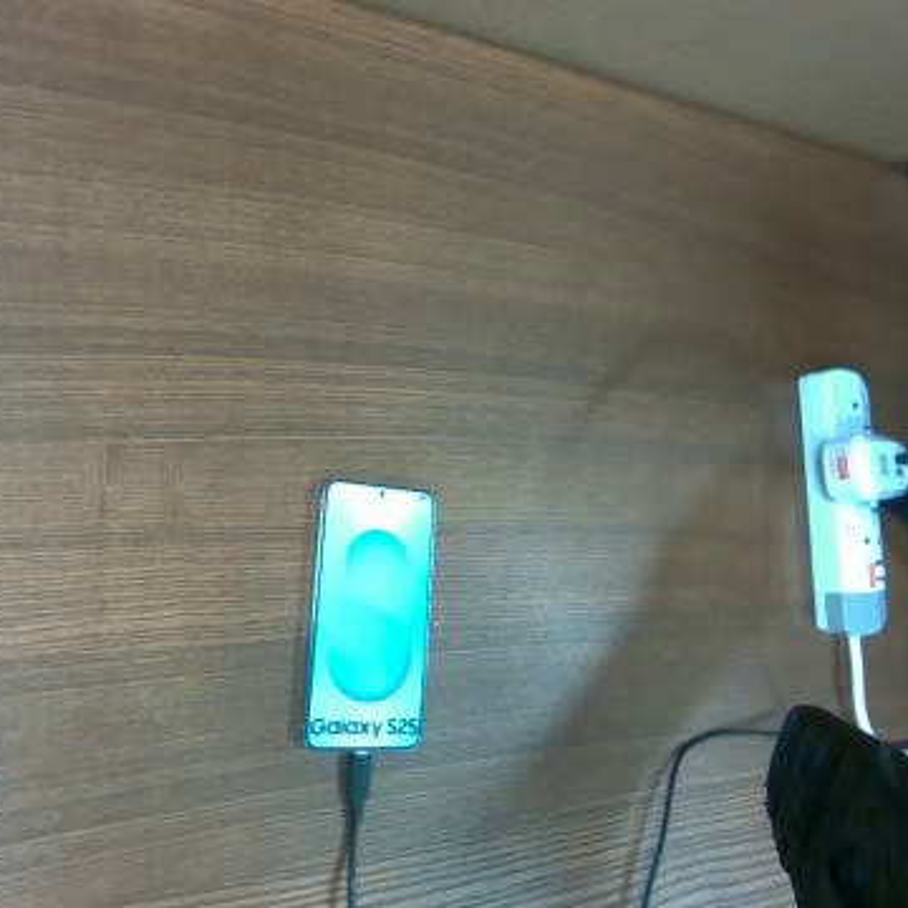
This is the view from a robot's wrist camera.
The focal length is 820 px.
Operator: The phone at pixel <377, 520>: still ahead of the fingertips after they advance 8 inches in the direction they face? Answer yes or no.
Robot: yes
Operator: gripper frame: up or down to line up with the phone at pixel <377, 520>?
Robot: down
